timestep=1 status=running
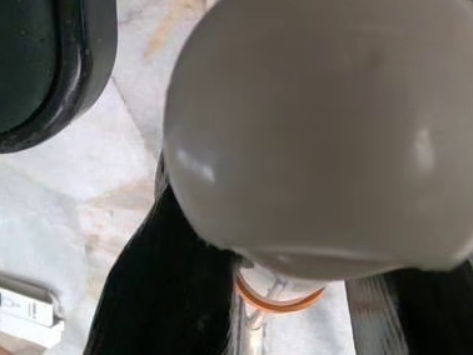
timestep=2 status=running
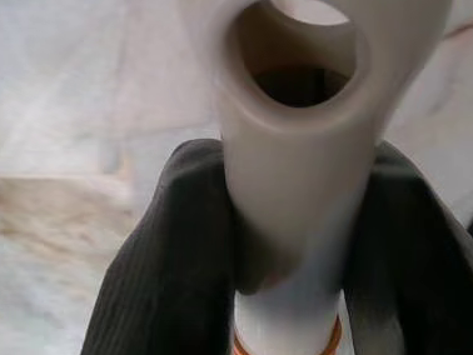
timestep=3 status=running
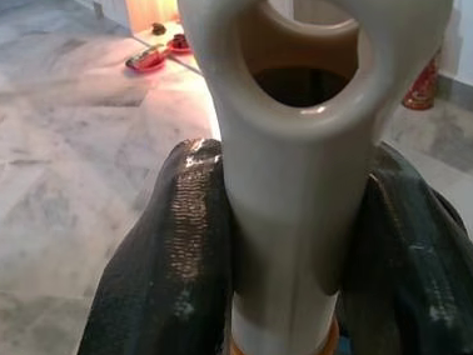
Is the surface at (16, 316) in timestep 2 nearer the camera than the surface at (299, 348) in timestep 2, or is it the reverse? surface at (299, 348) in timestep 2
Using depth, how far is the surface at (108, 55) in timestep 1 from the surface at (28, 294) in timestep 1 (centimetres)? 80.4
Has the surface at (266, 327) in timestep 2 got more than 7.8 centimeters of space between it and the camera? yes
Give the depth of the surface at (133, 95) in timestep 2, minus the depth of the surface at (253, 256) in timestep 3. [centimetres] 57.7
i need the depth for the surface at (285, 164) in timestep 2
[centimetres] 6.4
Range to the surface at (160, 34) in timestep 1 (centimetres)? 73.8
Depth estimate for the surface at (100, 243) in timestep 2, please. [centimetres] 67.8
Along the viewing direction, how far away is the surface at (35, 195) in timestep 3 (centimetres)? 133.1
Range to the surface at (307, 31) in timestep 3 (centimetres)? 6.8
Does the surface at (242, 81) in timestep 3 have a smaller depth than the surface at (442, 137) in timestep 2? yes
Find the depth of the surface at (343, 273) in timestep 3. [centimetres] 8.3
